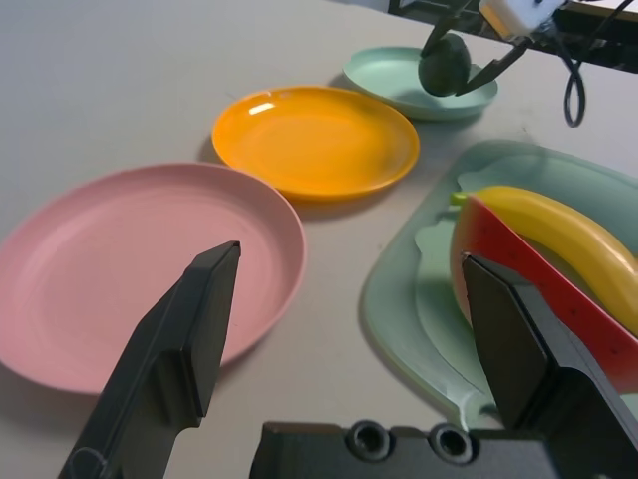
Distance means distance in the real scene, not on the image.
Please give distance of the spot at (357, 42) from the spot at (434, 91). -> They're about 0.220 metres apart.
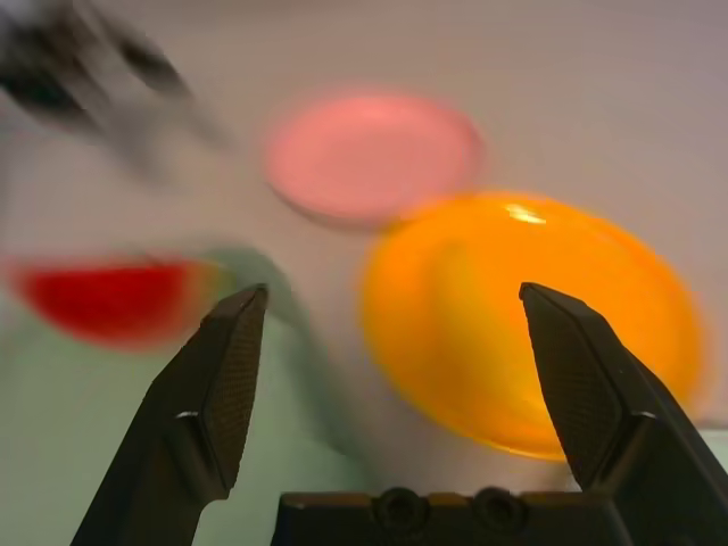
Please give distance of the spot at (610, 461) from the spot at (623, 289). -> They're about 0.233 metres apart.
